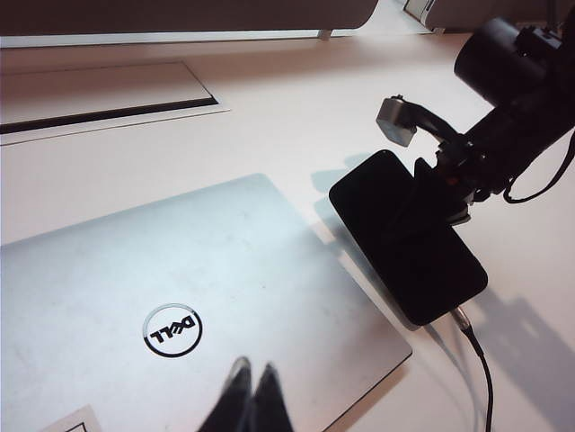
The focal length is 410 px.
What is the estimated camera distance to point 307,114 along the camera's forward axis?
572mm

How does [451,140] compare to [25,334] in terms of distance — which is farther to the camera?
[451,140]

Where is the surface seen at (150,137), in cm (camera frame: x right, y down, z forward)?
(-15.5, -8.6, 43.9)

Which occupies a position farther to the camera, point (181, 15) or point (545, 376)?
point (181, 15)

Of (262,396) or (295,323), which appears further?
(295,323)

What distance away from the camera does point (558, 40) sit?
1.060 ft

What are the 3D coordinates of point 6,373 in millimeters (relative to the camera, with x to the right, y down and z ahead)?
(-168, 91, 238)

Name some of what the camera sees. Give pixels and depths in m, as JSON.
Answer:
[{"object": "phone", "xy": [405, 239], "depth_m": 0.383}, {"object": "laptop", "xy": [180, 306], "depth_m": 0.301}]

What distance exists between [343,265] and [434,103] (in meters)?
0.47

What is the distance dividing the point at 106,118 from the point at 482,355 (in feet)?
1.45

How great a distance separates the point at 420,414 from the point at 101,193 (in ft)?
1.08

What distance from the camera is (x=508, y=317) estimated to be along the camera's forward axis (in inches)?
17.06

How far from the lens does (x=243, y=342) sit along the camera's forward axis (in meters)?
0.30

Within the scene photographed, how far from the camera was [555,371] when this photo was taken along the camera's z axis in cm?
40.4

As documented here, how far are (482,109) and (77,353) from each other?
78.4cm

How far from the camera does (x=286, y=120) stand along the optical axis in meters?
0.55

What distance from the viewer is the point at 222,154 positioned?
0.46 metres

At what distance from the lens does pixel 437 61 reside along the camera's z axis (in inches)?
34.85
